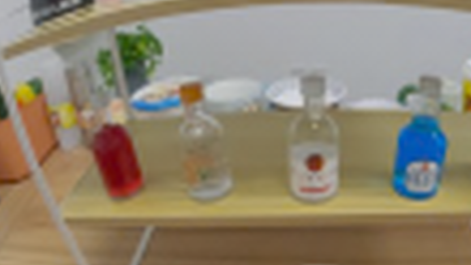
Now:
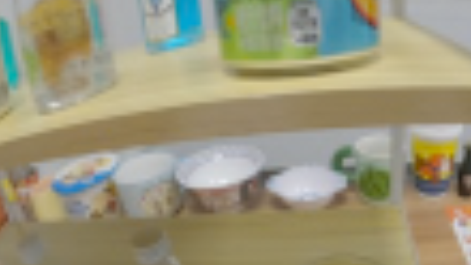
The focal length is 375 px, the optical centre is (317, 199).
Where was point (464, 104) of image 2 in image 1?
out of view
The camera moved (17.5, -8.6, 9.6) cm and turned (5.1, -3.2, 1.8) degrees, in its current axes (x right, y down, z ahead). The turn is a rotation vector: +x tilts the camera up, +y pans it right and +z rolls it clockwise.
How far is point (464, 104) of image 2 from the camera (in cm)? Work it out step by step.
Same point in image 1: out of view, so can't triangulate
Depth ~ 9.2 cm
